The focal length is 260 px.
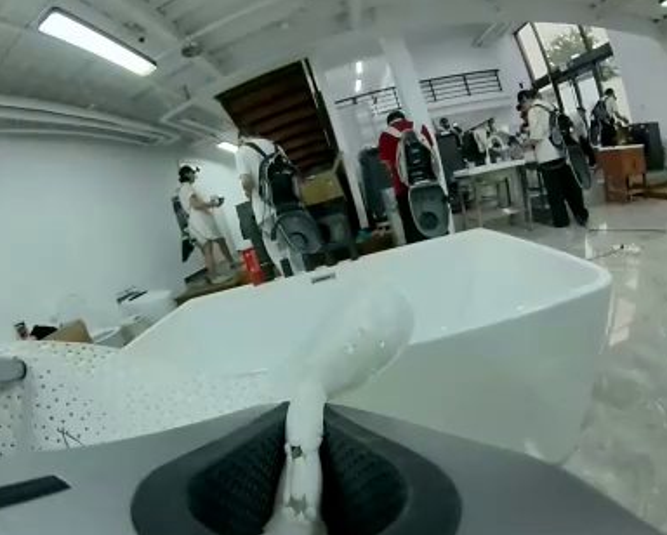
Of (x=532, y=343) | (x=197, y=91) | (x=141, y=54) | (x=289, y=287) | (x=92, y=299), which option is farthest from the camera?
(x=197, y=91)

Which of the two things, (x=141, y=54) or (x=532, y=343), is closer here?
(x=532, y=343)

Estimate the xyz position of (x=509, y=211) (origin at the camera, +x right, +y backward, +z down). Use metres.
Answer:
(2.091, -2.801, -0.668)

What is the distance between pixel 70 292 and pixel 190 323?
6.283 feet

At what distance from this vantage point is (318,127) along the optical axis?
398.4cm

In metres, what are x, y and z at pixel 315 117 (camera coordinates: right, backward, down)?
(-0.261, -3.815, -2.369)

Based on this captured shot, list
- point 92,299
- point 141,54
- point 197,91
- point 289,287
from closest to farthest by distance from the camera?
point 289,287 → point 141,54 → point 92,299 → point 197,91

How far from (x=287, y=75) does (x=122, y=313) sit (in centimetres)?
359.5

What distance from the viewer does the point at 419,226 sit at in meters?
2.070

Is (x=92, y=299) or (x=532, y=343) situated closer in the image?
(x=532, y=343)

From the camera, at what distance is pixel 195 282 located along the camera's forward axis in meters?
3.689

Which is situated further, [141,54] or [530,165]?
[530,165]

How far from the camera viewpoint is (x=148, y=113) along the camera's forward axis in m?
2.838

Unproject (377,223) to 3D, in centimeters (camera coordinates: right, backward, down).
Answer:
(54.8, -320.8, -54.6)

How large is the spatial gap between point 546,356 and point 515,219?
10.984 feet

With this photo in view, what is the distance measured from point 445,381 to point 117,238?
11.307 feet

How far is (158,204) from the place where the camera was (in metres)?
3.309

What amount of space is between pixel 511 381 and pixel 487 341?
13.2cm

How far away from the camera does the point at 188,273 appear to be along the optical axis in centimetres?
367.8

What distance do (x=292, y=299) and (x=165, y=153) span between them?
161.34 inches

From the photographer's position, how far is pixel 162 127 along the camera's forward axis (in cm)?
298.2

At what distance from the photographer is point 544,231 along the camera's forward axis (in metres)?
2.532

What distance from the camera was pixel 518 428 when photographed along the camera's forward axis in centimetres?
50.5
